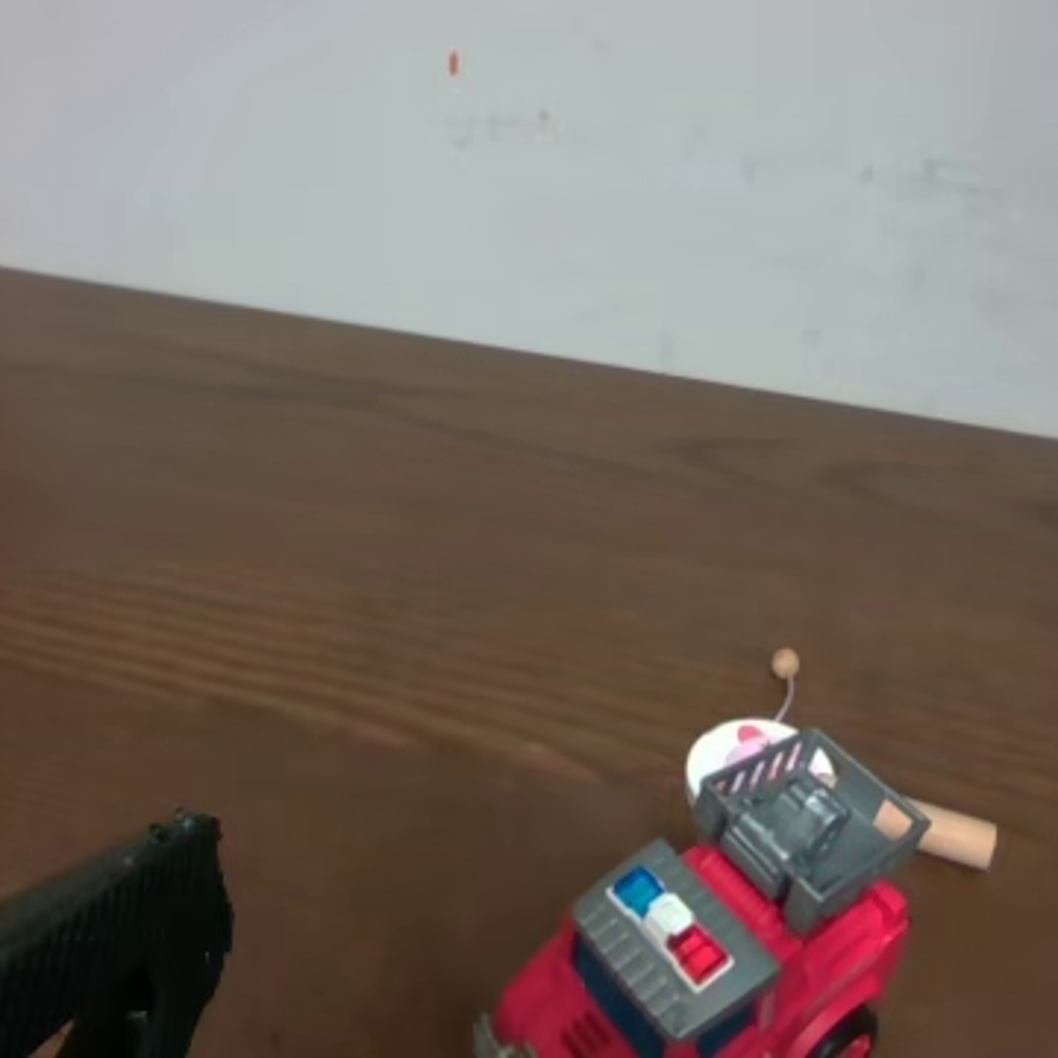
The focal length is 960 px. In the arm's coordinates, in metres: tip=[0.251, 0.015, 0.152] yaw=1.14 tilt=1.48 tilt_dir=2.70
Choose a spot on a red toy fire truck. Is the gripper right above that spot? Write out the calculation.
Red toy fire truck: at (724, 953)
Going straight down, the gripper lands: below the picture
Gap right in the picture ≈ 0.025 m
Gap up in the picture ≈ 0.058 m
Picture right, in the arm's axes = (cos(yaw), sin(yaw)) = (cos(1.14), sin(1.14)) = (0.418, 0.909)
Picture up, in the arm's axes = (-sin(yaw), cos(yaw)) = (-0.909, 0.418)
Move = gap right × picture right + gap up × picture up = 0.025 × (0.418, 0.909) + 0.058 × (-0.909, 0.418) = (-0.042, 0.047) m
New position = tip + move = (0.251, 0.015) + (-0.042, 0.047) = (0.209, 0.062) m
Distance to move = √((-0.042)² + 0.047²) = 0.063 m
Lined up (within 0.02 m)? 0.063 ≥ 0.02, so no
